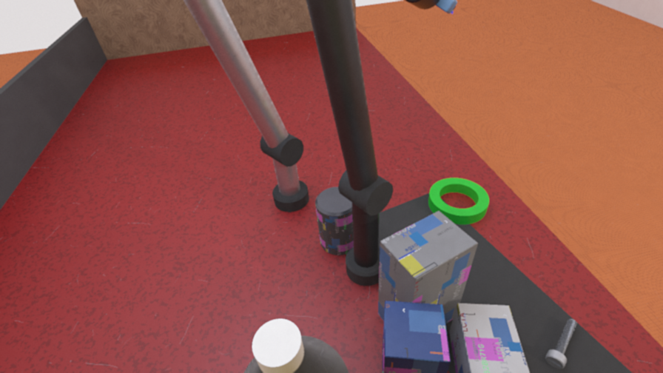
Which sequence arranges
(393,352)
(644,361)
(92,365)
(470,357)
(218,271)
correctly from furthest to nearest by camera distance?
(218,271) > (92,365) > (644,361) > (470,357) > (393,352)

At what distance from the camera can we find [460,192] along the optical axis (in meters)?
0.763

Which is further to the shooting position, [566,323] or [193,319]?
[193,319]

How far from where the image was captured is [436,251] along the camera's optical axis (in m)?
0.433

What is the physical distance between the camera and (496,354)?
0.430 m

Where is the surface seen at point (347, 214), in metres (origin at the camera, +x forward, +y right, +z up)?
(0.592, 0.026, -0.047)

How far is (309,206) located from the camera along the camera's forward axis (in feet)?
2.510

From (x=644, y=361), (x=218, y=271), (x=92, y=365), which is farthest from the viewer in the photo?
(x=218, y=271)

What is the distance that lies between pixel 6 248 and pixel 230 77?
2.030 feet

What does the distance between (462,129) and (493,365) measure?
6.268 ft

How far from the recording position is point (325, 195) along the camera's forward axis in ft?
2.042

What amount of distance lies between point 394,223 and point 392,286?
0.821 ft

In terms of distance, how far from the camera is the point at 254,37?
64.86 inches

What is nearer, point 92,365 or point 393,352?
point 393,352

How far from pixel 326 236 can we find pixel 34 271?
563 mm

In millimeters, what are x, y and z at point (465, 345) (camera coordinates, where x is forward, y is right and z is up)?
(441, 166, -197)

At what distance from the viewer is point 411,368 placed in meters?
0.400

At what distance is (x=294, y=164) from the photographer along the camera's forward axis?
68.9 cm

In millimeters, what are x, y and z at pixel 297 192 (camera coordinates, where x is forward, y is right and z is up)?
(749, -71, -13)

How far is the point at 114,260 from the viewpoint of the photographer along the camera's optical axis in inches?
27.02

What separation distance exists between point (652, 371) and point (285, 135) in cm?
64.0

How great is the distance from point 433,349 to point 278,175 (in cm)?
43.8

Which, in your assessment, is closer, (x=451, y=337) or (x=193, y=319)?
(x=451, y=337)
